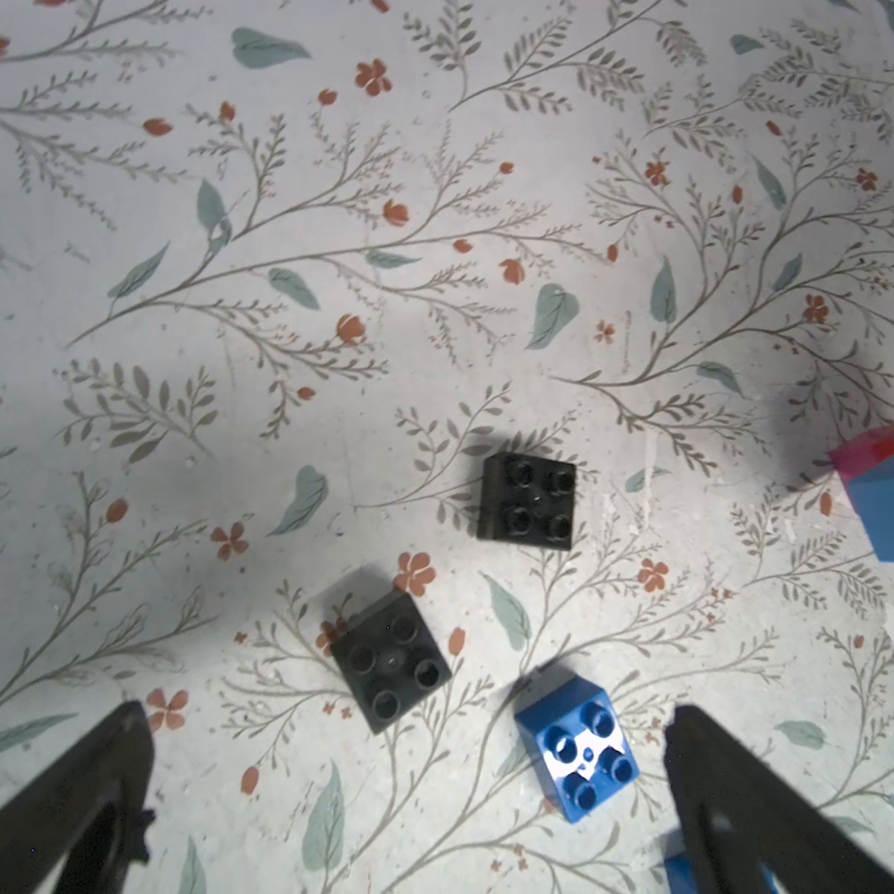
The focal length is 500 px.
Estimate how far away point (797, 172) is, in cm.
27.0
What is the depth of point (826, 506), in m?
0.241
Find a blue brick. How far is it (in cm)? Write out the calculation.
Pixel: (577, 746)
Endpoints: (535, 762), (620, 725)
Span in pixels = √((620 − 535)² + (762 − 725)²) = 93 px
Physical span ≈ 3.3 cm
Depth = focal length × physical span ÷ span in pixels = 500 × 3.3 ÷ 93 = 17.7 cm
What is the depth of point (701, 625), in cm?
21.6
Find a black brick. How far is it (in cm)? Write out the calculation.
Pixel: (387, 672)
Endpoints: (363, 612), (414, 706)
Span in pixels = √((414 − 363)² + (706 − 612)²) = 107 px
Physical span ≈ 3.4 cm
Depth = focal length × physical span ÷ span in pixels = 500 × 3.4 ÷ 107 = 15.9 cm
